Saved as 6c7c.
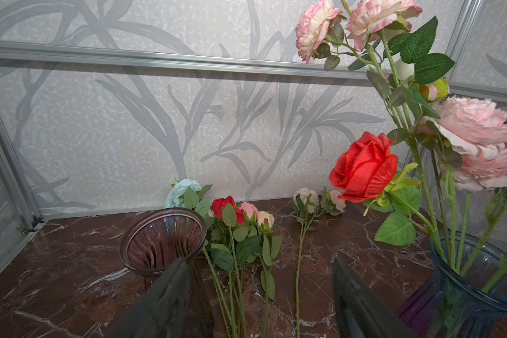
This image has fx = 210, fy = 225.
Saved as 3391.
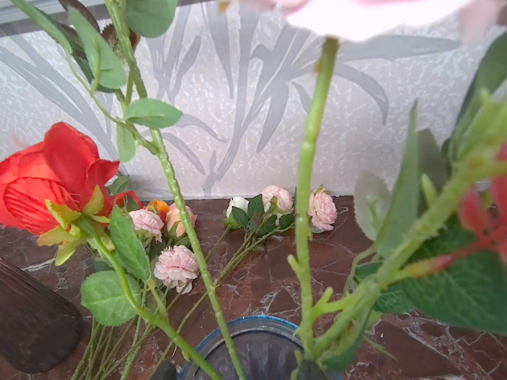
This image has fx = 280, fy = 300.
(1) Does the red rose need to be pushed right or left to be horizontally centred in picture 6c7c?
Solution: left
